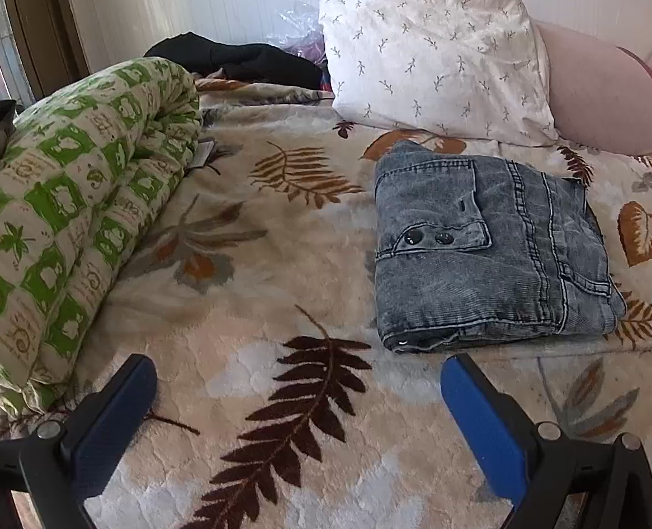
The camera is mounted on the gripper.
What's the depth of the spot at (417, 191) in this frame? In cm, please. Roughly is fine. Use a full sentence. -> The spot at (417, 191) lies at roughly 29 centimeters from the camera.
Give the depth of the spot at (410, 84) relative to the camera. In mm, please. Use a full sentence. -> The distance between the lens and the spot at (410, 84) is 439 millimeters.
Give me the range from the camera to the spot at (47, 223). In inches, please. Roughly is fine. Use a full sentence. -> The range from the camera to the spot at (47, 223) is 7 inches.
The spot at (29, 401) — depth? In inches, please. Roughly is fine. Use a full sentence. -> In camera coordinates, the spot at (29, 401) has a depth of 7 inches.
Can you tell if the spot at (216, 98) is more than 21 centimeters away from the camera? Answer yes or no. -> Yes
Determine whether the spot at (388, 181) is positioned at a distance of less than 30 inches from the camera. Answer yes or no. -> Yes
